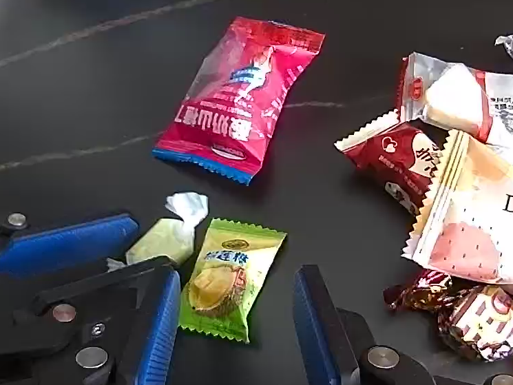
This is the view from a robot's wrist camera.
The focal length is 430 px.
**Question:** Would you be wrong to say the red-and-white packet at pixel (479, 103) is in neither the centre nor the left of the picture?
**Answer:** no

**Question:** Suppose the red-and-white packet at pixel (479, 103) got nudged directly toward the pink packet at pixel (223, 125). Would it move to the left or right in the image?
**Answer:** left

